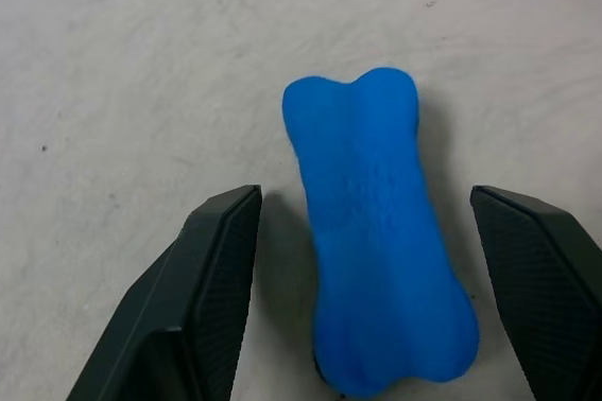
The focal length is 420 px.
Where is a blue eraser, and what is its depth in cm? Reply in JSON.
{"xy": [395, 319], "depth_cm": 8.3}
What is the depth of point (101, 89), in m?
0.13
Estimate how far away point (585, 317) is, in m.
0.06
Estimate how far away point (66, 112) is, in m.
0.13
